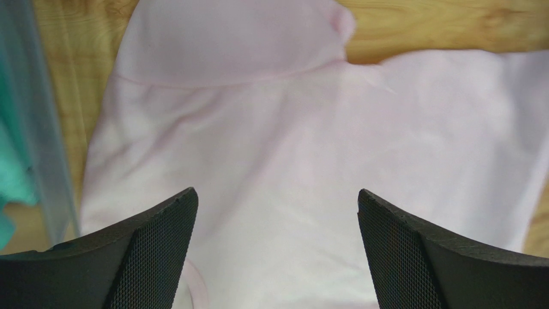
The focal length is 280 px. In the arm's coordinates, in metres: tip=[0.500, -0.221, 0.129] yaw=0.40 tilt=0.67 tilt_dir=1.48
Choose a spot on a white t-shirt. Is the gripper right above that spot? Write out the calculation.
White t-shirt: pixel (245, 117)
Where the gripper would land: (237, 146)
Error right in the picture ≈ 0.007 m
Error up in the picture ≈ 0.025 m
Picture right, in the arm's axes = (cos(yaw), sin(yaw)) = (cos(0.40), sin(0.40)) = (0.921, 0.389)
Picture up, in the arm's axes = (-sin(yaw), cos(yaw)) = (-0.389, 0.921)
Move = error right × picture right + error up × picture up = 0.007 × (0.921, 0.389) + 0.025 × (-0.389, 0.921) = (-0.003, 0.026) m
Target = tip + move = (0.500, -0.221) + (-0.003, 0.026) = (0.497, -0.195) m
Length of the move = √((-0.003)² + 0.026²) = 0.026 m
Lined up (within 0.02 m)? 0.026 ≥ 0.02, so no
